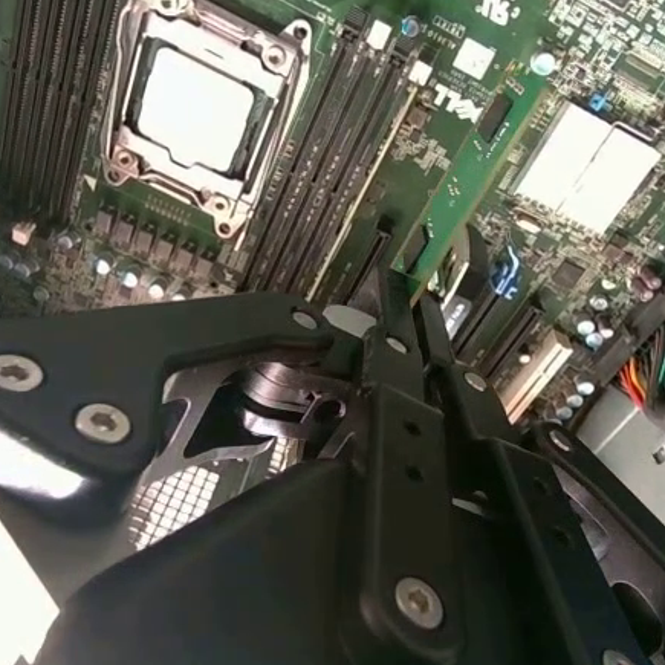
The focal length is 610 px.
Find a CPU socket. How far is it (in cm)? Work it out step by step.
Location: (208, 89)
Edge pixels: (171, 194), (224, 10)
Apparent size = √((224 − 171)² + (194 − 10)²) = 191 px
Physical size ≈ 8.2 cm
Depth = focal length × physical size / apparent size = 610 × 8.2 / 191 = 26.2 cm
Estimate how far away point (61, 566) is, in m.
0.068
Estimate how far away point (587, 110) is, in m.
0.244
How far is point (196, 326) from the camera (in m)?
0.100
